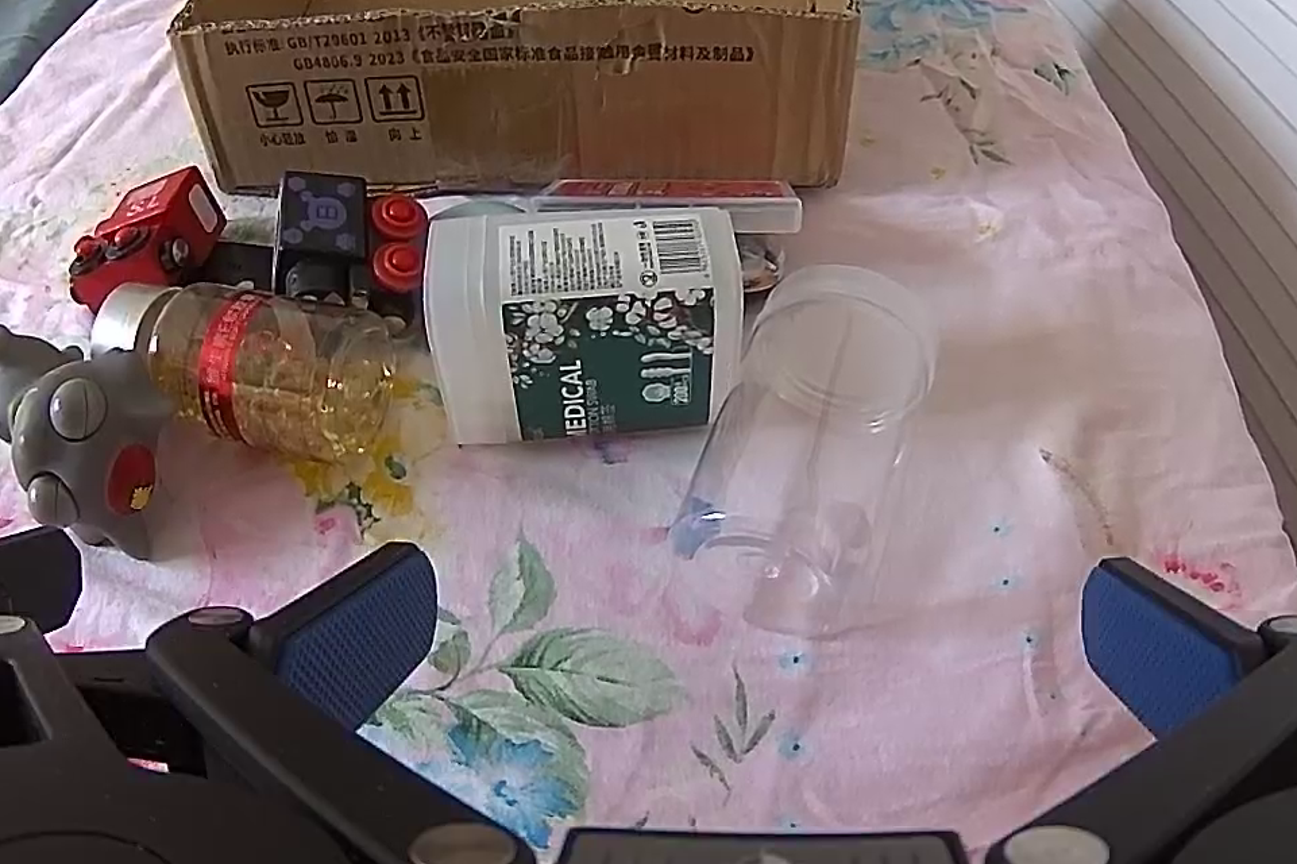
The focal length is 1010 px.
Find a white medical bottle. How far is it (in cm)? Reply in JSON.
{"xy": [595, 320], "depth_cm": 25.5}
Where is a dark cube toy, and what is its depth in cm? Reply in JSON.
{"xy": [332, 232], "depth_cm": 29.9}
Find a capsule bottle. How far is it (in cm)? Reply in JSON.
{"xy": [265, 367], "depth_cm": 25.5}
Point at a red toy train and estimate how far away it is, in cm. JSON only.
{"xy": [150, 232], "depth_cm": 30.3}
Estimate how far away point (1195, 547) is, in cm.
27.5
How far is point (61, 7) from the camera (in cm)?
68.7
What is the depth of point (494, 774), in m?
0.219
